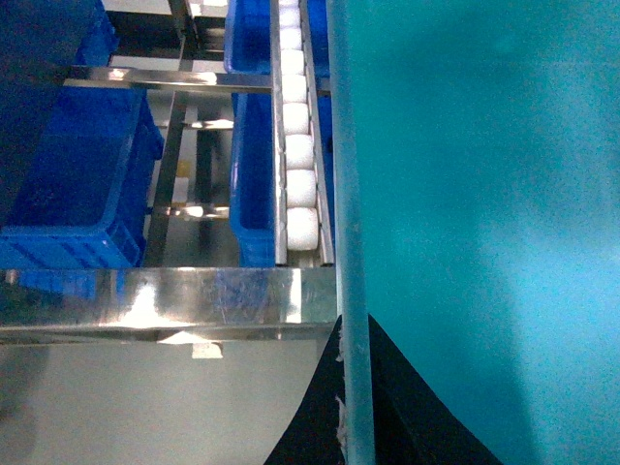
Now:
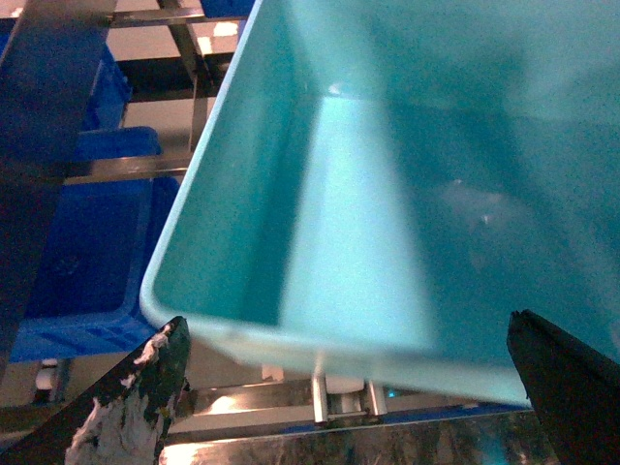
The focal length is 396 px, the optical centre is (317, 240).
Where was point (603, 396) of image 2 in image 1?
on the gripper
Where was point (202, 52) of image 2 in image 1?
[193, 14]
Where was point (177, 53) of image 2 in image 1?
[168, 11]
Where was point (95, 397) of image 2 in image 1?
on the gripper
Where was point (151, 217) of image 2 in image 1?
[133, 150]
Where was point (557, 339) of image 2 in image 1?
on the gripper
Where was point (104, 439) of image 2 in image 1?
on the gripper
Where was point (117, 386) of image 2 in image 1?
on the gripper
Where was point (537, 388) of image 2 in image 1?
on the gripper
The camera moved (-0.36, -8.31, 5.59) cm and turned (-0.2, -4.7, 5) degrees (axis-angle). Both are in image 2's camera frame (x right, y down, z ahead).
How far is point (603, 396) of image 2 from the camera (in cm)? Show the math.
Match in image 1: it moves with the camera, so can't triangulate
Estimated depth ≈ 7.3 cm
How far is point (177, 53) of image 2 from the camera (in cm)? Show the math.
Match in image 1: (168, 11)
Lens distortion: small
Corrected for the turn = (168, 11) rotated by (0.2, 4.7, -5) degrees = (185, 28)
Parallax in y = 28 − 53 = -25 px
Pixels from centre = 28 − 240 = -212 px
Depth = (focal length × move down − pixels from centre × move ahead) / parallax = (396 × (-8.31) − (-212) × 5.59) / (-25) = (-3290.76 − (-1185.08)) / (-25) = -2105.68 / (-25) = 84.2 cm
